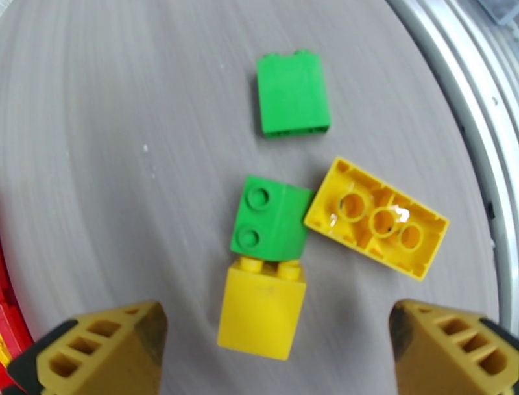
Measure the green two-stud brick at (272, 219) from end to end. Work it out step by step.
True size ~ 3.0 cm
Opposite edges: (264, 259), (281, 182)
Size in the image = sqrt((281 - 264)**2 + (259 - 182)**2) = 79 px
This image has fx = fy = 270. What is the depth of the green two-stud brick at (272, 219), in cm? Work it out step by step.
Distance from the camera = focal length * true size / size in the image = 270 * 3.0 / 79 = 10.3 cm
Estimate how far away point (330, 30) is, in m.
0.13
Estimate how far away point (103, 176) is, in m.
0.14
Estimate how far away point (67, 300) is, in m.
0.14
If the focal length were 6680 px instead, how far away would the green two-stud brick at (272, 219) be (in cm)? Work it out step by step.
Distance from the camera = focal length * true size / size in the image = 6680 * 3.0 / 79 = 253.7 cm
